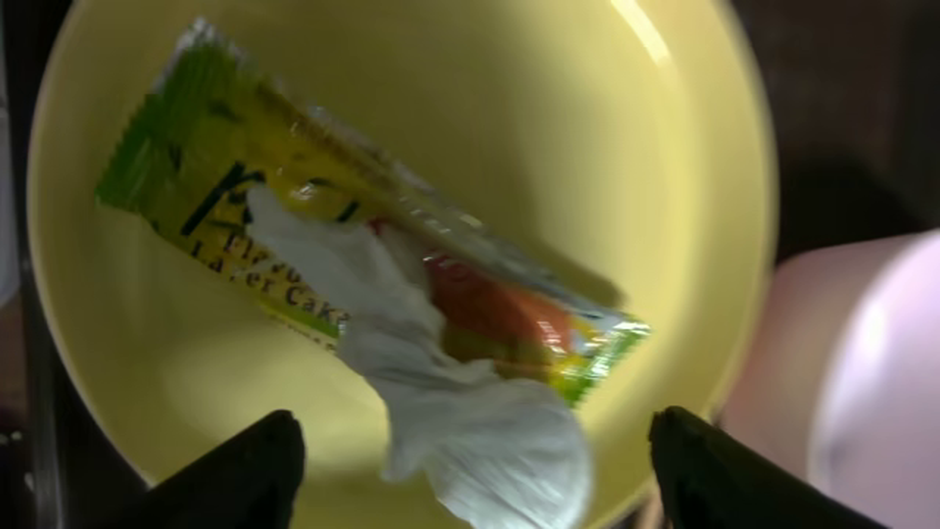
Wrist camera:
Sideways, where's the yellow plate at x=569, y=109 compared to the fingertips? right: 2.9 cm
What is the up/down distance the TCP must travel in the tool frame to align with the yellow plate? up: 5.1 cm
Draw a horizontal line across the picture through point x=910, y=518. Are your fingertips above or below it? above
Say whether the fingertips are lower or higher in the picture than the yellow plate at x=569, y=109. lower
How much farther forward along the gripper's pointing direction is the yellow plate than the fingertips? approx. 7.7 cm
